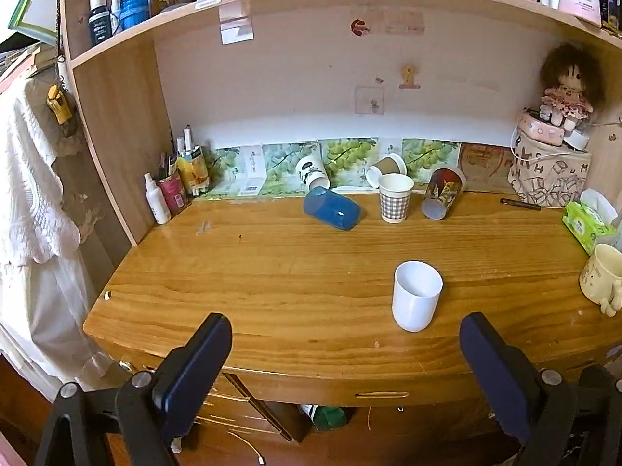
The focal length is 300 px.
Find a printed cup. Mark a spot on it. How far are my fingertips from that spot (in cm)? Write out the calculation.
Where the fingertips would meet: pixel (341, 311), depth: about 13.1 cm
Printed cup: pixel (396, 187), depth: about 57.0 cm
Forward = object depth - fingertip depth = 57.0 - 13.1 = 43.9 cm
Right of the fingertips: about 10.6 cm
Down from the fingertips: about -12.6 cm
Total distance = sqrt(forward^2 + right^2 + down^2) = sqrt(43.9^2 + 10.6^2 + (-12.6)^2) = 46.9 cm
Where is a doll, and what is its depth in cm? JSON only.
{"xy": [570, 74], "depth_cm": 45.3}
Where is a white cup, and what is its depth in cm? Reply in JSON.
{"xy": [417, 281], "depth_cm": 38.5}
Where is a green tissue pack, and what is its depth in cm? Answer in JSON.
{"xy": [583, 222], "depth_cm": 48.9}
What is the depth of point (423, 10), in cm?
49.3
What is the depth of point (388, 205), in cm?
57.3
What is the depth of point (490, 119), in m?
0.640
